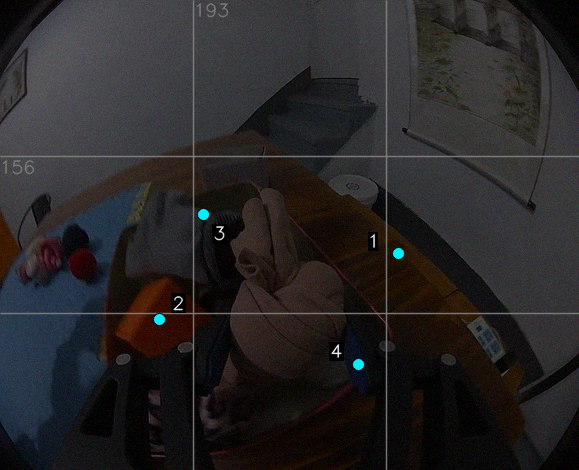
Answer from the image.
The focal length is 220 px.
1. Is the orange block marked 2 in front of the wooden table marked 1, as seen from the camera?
Yes.
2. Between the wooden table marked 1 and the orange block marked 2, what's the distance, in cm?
24.5 cm.
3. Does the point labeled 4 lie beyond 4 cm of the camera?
Yes.
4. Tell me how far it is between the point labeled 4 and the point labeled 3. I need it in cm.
14.0 cm.
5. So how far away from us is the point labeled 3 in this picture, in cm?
15.7 cm.
